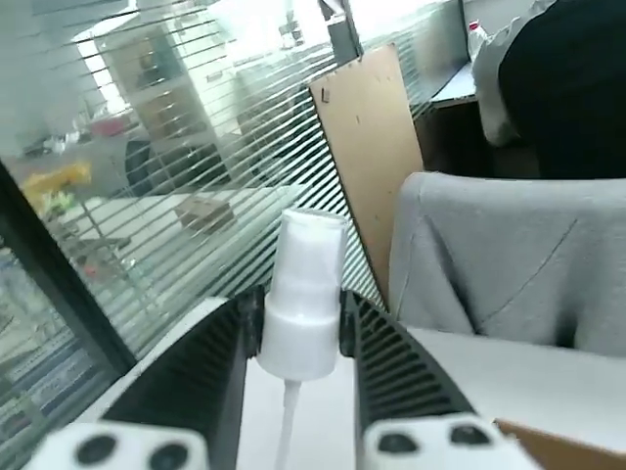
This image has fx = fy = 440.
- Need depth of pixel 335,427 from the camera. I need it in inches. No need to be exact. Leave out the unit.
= 20
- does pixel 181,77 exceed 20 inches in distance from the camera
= Yes
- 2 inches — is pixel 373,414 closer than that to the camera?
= No
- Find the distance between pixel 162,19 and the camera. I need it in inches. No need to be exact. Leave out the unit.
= 33
